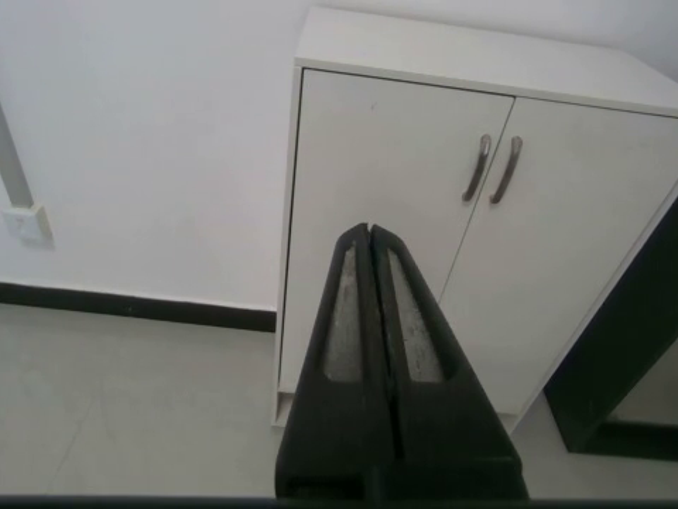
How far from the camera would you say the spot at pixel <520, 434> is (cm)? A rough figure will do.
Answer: About 97cm.
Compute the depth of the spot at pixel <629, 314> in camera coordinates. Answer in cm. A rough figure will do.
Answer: About 80cm.
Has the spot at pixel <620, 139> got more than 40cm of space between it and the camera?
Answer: Yes.
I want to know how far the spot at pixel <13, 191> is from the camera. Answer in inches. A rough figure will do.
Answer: I'd say 33in.
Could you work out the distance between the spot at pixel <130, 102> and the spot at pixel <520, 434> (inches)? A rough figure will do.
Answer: The distance is about 38in.
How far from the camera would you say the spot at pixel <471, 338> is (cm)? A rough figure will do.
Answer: About 72cm from the camera.
